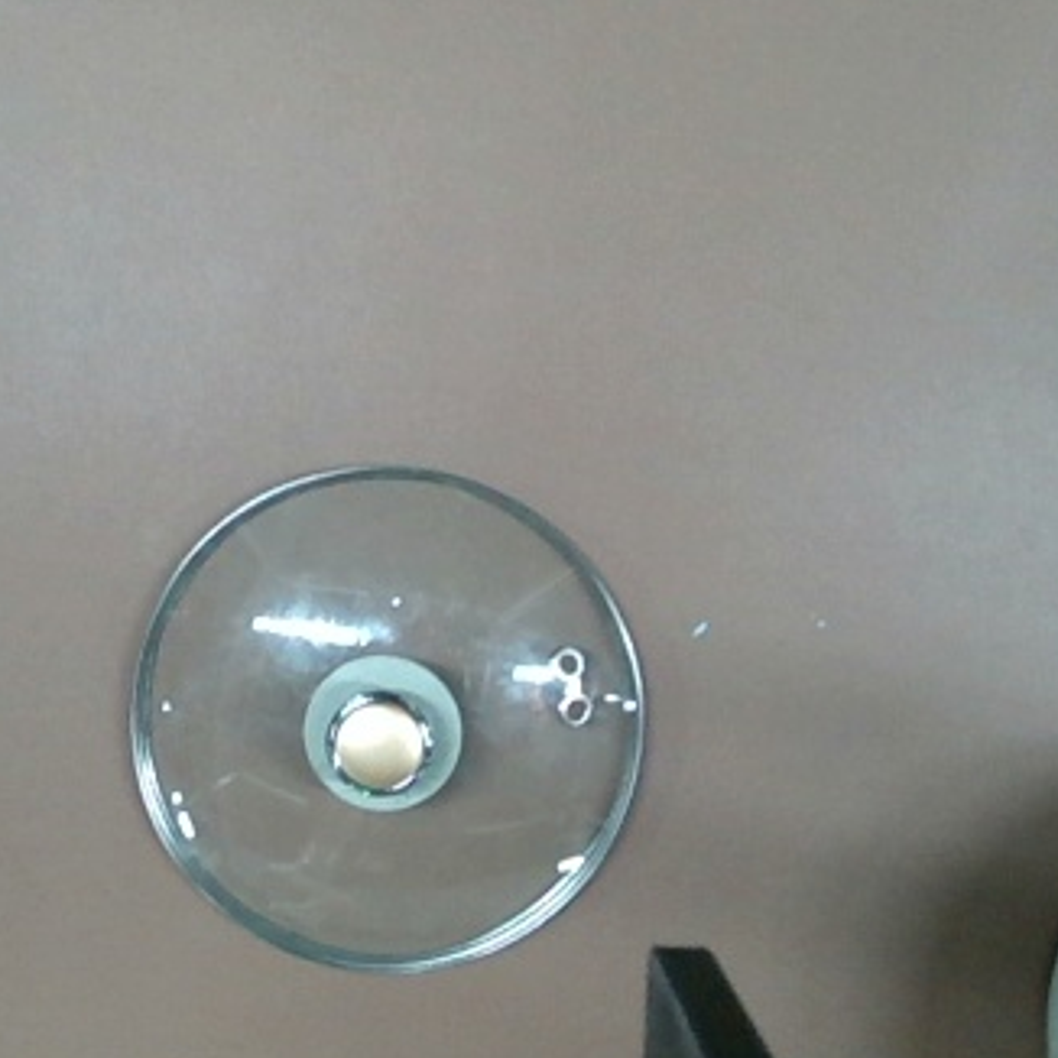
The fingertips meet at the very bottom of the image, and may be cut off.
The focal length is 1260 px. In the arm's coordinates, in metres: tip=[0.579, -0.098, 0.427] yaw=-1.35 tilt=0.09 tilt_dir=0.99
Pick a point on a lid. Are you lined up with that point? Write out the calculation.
Lid: pixel (387, 705)
Going straight down, the gripper lands at: (395, 650)
Gap right in the picture ≈ -0.002 m
Gap up in the picture ≈ -0.018 m
Picture right, in the arm's axes = (cos(yaw), sin(yaw)) = (cos(-1.35), sin(-1.35)) = (0.219, -0.976)
Picture up, in the arm's axes = (-sin(yaw), cos(yaw)) = (0.976, 0.219)
Move = gap right × picture right + gap up × picture up = -0.002 × (0.219, -0.976) + (-0.018) × (0.976, 0.219) = (-0.018, -0.002) m
Goal = tip + move = (0.579, -0.098) + (-0.018, -0.002) = (0.561, -0.100) m
Distance to move = √((-0.018)² + (-0.002)²) = 0.018 m
Lined up (within 0.02 m)? 0.018 < 0.02, so yes
